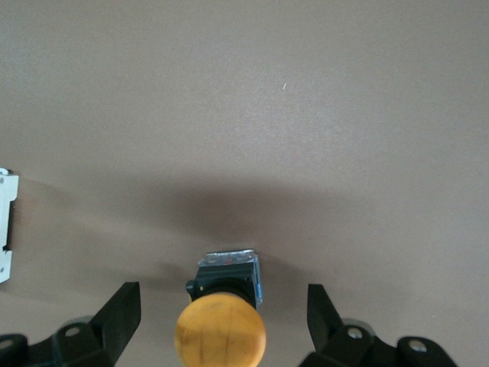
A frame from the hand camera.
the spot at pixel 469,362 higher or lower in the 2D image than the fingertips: Lower.
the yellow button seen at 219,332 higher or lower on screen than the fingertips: Lower.
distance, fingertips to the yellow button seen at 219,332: 4.2 centimetres.
